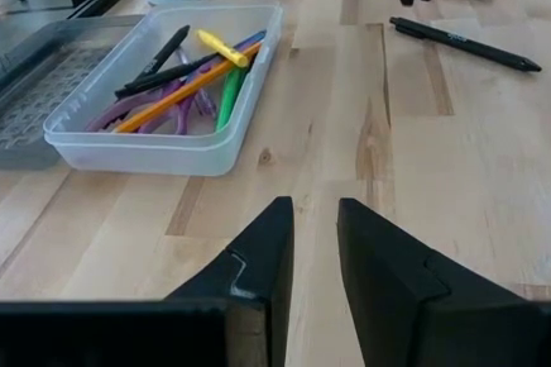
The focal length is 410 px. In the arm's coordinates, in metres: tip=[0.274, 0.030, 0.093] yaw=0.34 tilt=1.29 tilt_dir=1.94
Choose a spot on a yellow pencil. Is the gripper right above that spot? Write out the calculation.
Yellow pencil: pixel (224, 48)
Spot straight below the gripper: below the image
Offset right in the image ≈ -0.060 m
Offset up in the image ≈ 0.243 m
Image right, in the arm's axes = (cos(yaw), sin(yaw)) = (cos(0.34), sin(0.34)) = (0.943, 0.333)
Image up, in the arm's axes = (-sin(yaw), cos(yaw)) = (-0.333, 0.943)
Move = offset right · image right + offset up · image up = -0.060 · (0.943, 0.333) + 0.243 · (-0.333, 0.943) = (-0.137, 0.209) m
Goal = tip + move = (0.274, 0.030) + (-0.137, 0.209) = (0.137, 0.239) m
Length of the move = √((-0.137)² + 0.209²) = 0.250 m
Lined up (within 0.02 m)? 0.250 ≥ 0.02, so no
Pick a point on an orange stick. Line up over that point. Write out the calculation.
Orange stick: pixel (172, 100)
Spot straight below the gripper: below the image
Offset right in the image ≈ -0.095 m
Offset up in the image ≈ 0.184 m
Image right, in the arm's axes = (cos(yaw), sin(yaw)) = (cos(0.34), sin(0.34)) = (0.943, 0.333)
Image up, in the arm's axes = (-sin(yaw), cos(yaw)) = (-0.333, 0.943)
Move = offset right · image right + offset up · image up = -0.095 · (0.943, 0.333) + 0.184 · (-0.333, 0.943) = (-0.151, 0.142) m
Goal = tip + move = (0.274, 0.030) + (-0.151, 0.142) = (0.123, 0.172) m
Length of the move = √((-0.151)² + 0.142²) = 0.207 m
Lined up before moving (within 0.02 m)? 0.207 ≥ 0.02, so no
